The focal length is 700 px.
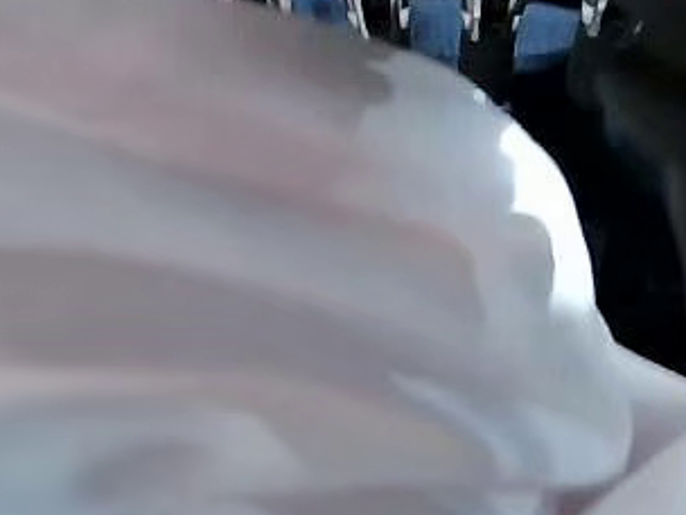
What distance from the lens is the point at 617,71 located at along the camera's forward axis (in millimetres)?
63

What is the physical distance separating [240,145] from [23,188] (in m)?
0.032

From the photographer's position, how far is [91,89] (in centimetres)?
11.4

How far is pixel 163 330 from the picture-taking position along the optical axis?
11.3 centimetres

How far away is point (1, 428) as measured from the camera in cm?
10.8

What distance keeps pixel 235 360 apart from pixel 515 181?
0.055 m

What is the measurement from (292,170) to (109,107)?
0.029 meters

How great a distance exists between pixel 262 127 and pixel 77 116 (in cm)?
2.8

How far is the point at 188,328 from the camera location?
11.4cm

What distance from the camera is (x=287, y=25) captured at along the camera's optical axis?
0.120 m

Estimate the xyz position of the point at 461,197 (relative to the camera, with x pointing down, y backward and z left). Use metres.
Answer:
(-0.010, -0.116, -0.020)

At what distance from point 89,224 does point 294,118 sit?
0.036 m

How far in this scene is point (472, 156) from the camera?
4.65 inches

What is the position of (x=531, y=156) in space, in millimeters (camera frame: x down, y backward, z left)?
(-17, -121, -33)

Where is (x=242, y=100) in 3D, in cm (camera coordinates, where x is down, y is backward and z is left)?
(-2.5, -11.5, 1.6)

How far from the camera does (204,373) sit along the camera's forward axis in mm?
114

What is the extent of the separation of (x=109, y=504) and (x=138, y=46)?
7.2 centimetres

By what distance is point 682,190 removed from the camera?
62mm
